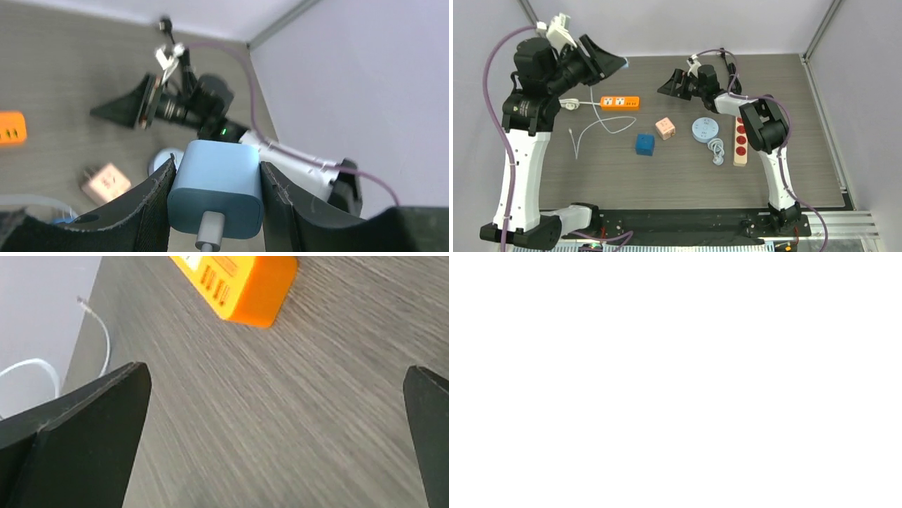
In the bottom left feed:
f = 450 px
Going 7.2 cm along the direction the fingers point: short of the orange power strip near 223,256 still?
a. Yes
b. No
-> a. Yes
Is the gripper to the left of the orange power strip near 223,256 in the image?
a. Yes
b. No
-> b. No
